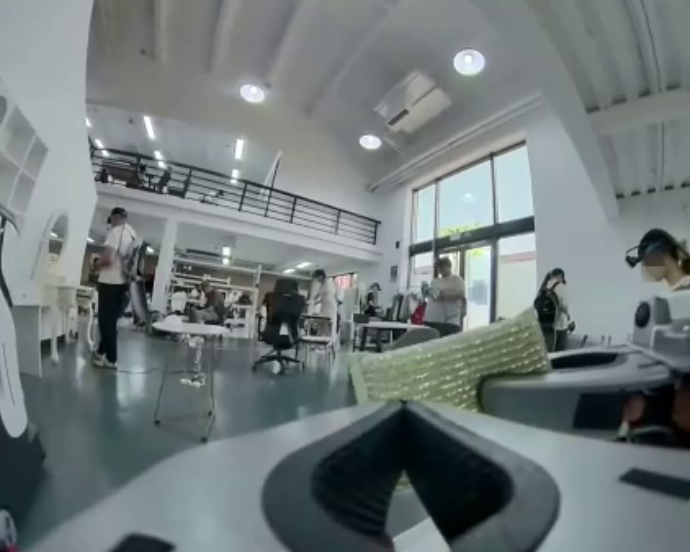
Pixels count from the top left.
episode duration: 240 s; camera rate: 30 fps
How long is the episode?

The episode lasts 240 s.

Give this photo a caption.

A gripper's view of people at work in a bright, open two-level room.

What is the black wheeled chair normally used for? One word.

Sitting

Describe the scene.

This is a bright, high-ceilinged room with white walls, a dark floor and a railed upper level. Several people are standing around among tables and chairs, and daylight comes in through a tall window. In the foreground are dark gripper jaws and a pale green, textured object.

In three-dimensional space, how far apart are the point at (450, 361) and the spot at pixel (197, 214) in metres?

5.97 m

